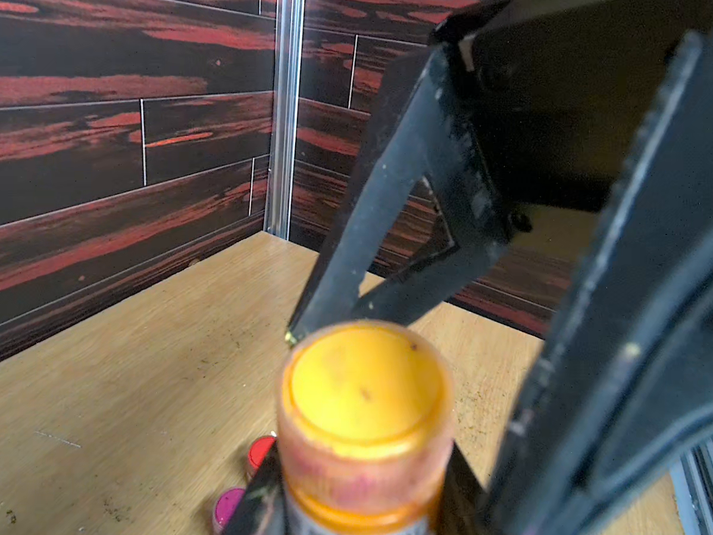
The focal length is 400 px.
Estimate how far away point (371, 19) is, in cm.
63.1
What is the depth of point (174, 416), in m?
0.412
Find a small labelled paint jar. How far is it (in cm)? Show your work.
Location: (378, 375)
Opposite edges: (280, 450), (450, 450)
Size in the image = 450 − 280 = 170 px
Real size ≈ 2.9 cm
Depth = focal length × real size / size in the image = 400 × 2.9 / 170 = 6.8 cm
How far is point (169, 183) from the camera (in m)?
0.581
